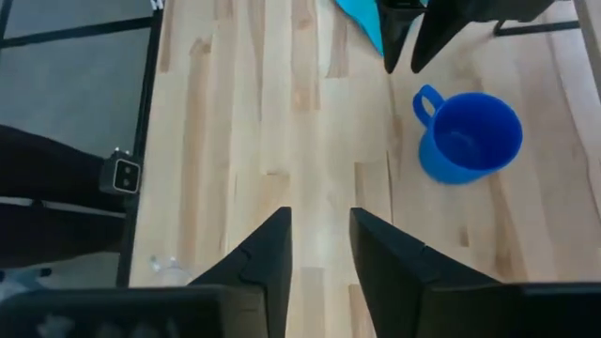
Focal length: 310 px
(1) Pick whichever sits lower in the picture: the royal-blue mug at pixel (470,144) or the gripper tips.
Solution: The gripper tips.
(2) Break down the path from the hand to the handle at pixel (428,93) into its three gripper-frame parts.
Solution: 0.134 m to the right; 0.014 m up; 0.254 m forward.
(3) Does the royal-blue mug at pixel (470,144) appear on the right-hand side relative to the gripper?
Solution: Yes.
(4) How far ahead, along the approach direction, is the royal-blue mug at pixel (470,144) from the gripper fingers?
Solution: 0.279 m.
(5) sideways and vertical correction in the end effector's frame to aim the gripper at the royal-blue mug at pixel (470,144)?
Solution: 0.209 m to the right; 0.052 m down.
